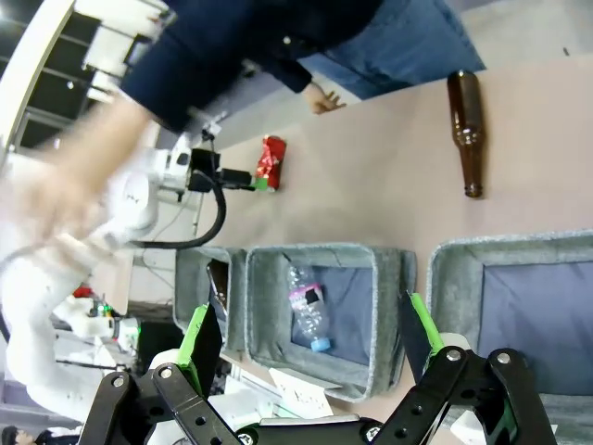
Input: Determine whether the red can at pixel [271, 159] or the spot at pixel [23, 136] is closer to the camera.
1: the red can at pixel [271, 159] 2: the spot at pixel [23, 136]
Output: 1
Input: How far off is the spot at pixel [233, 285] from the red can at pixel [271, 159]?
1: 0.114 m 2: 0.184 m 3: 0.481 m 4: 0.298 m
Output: 4
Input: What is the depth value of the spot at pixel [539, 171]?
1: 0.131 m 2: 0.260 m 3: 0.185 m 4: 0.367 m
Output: 4
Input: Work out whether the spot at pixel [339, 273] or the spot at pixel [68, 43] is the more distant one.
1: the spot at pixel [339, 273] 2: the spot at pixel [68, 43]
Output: 2
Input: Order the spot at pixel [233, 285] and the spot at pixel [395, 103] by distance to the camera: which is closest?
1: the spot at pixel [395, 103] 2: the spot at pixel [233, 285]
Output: 1
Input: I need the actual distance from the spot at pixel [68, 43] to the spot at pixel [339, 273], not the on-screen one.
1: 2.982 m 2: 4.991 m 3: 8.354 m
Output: 2
